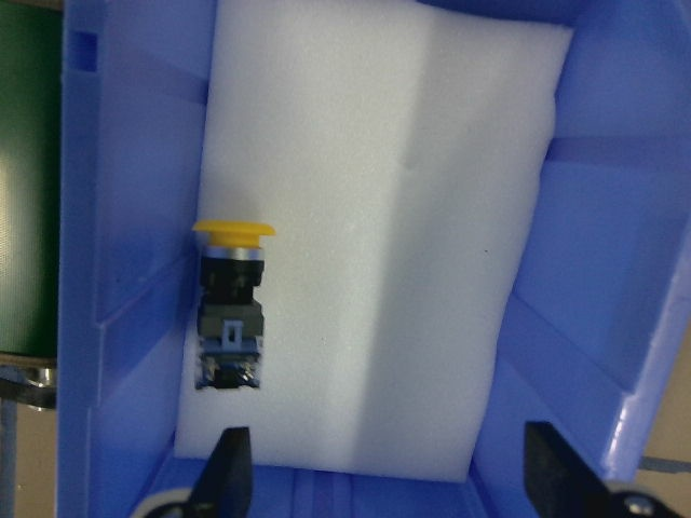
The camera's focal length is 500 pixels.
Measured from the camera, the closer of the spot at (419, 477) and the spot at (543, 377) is the spot at (543, 377).
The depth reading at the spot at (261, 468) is 28.7 centimetres.
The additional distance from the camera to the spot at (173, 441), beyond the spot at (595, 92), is 6.2 centimetres.
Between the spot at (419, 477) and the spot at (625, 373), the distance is 15.5 centimetres.
